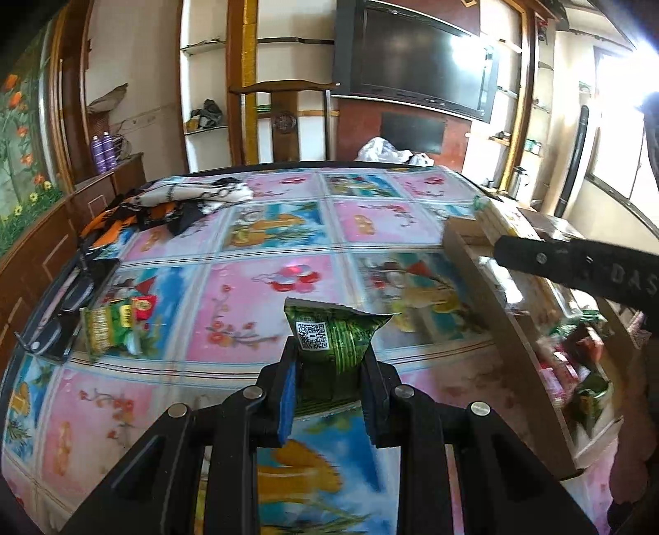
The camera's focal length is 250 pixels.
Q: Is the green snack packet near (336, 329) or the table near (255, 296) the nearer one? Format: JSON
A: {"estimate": "green snack packet"}
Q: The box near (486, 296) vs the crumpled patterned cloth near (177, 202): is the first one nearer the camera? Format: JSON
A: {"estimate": true}
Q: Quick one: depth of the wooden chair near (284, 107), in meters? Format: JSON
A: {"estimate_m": 0.867}
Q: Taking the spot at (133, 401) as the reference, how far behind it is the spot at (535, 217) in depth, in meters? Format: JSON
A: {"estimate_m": 1.066}
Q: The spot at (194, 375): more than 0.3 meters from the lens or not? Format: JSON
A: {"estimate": false}
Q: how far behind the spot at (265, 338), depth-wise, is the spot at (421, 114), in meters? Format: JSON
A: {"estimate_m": 1.178}
